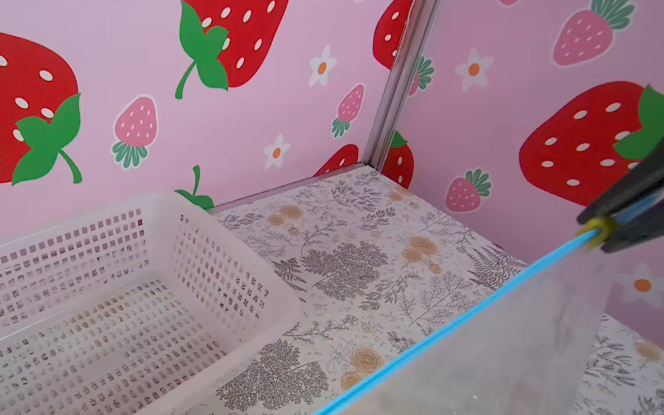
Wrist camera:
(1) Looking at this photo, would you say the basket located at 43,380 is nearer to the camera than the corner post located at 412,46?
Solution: yes
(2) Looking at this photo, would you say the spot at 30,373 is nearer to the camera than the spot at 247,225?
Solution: yes
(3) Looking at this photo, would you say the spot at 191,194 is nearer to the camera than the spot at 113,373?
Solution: no
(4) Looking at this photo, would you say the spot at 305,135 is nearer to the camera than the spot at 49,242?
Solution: no
